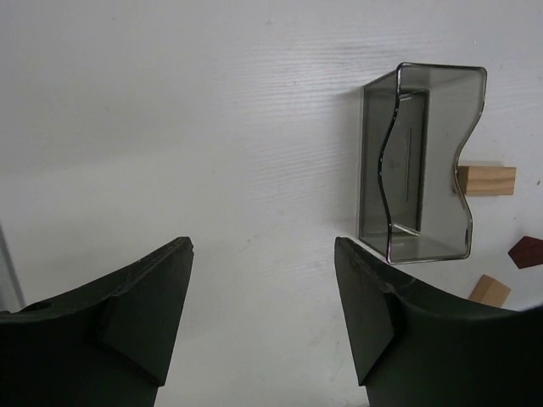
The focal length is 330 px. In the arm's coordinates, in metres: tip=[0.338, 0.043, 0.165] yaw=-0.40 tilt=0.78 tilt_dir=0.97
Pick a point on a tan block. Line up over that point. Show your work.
Tan block: pixel (485, 180)
Going straight down, the gripper lands at: (234, 204)
Gap right in the picture ≈ 0.256 m
Gap up in the picture ≈ 0.019 m
Picture right, in the arm's axes = (cos(yaw), sin(yaw)) = (cos(-0.40), sin(-0.40)) = (0.921, -0.389)
Picture up, in the arm's axes = (-sin(yaw), cos(yaw)) = (0.389, 0.921)
Move = gap right × picture right + gap up × picture up = 0.256 × (0.921, -0.389) + 0.019 × (0.389, 0.921) = (0.243, -0.082) m
New position = tip + move = (0.338, 0.043) + (0.243, -0.082) = (0.581, -0.039) m
Length of the move = √(0.243² + (-0.082)²) = 0.256 m
Lined up before the move (within 0.02 m)? 0.256 ≥ 0.02, so no
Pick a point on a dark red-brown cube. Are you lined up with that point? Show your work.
Dark red-brown cube: pixel (526, 251)
Going straight down, the gripper lands at: (234, 204)
Gap right in the picture ≈ 0.321 m
Gap up in the picture ≈ -0.062 m
Picture right, in the arm's axes = (cos(yaw), sin(yaw)) = (cos(-0.40), sin(-0.40)) = (0.921, -0.389)
Picture up, in the arm's axes = (-sin(yaw), cos(yaw)) = (0.389, 0.921)
Move = gap right × picture right + gap up × picture up = 0.321 × (0.921, -0.389) + (-0.062) × (0.389, 0.921) = (0.272, -0.182) m
New position = tip + move = (0.338, 0.043) + (0.272, -0.182) = (0.610, -0.139) m
Length of the move = √(0.272² + (-0.182)²) = 0.327 m
Lined up (within 0.02 m)? 0.327 ≥ 0.02, so no
